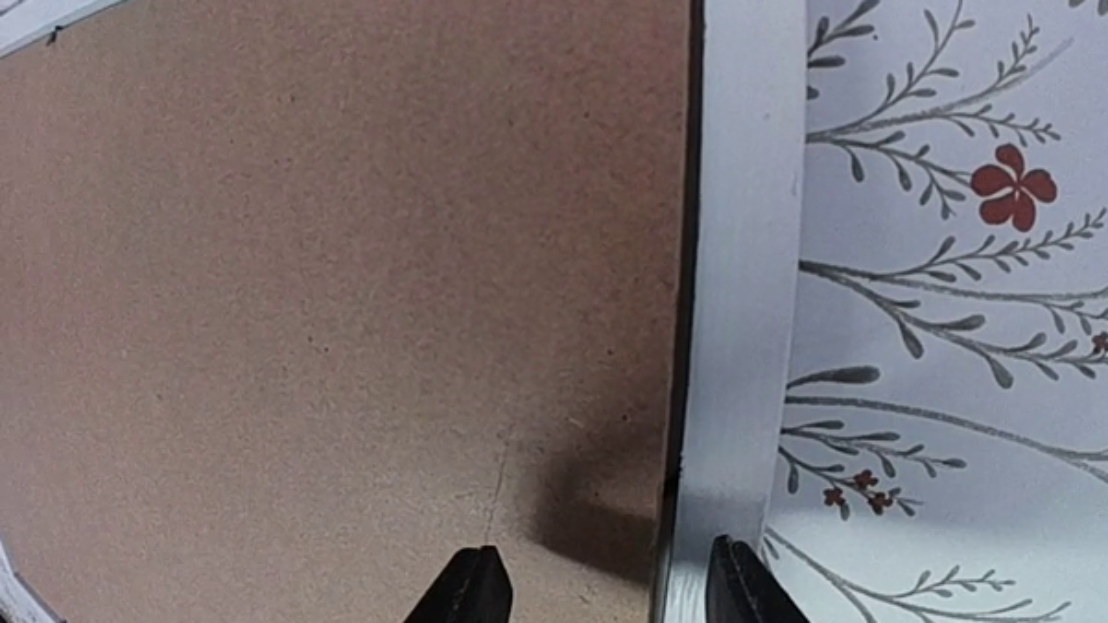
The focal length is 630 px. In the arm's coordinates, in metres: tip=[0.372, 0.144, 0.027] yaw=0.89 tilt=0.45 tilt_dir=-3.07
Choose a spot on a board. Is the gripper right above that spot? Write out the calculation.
Board: at (351, 275)
Spot straight below the gripper: (625, 532)
Error right in the image ≈ -0.057 m
Error up in the image ≈ 0.047 m
Image right, in the arm's axes = (cos(yaw), sin(yaw)) = (cos(0.89), sin(0.89)) = (0.629, 0.777)
Image up, in the arm's axes = (-sin(yaw), cos(yaw)) = (-0.777, 0.629)
Move = error right × image right + error up × image up = -0.057 × (0.629, 0.777) + 0.047 × (-0.777, 0.629) = (-0.072, -0.015) m
New position = tip + move = (0.372, 0.144) + (-0.072, -0.015) = (0.300, 0.129) m
Distance to move = √((-0.072)² + (-0.015)²) = 0.074 m
Lined up (within 0.02 m)? 0.074 ≥ 0.02, so no
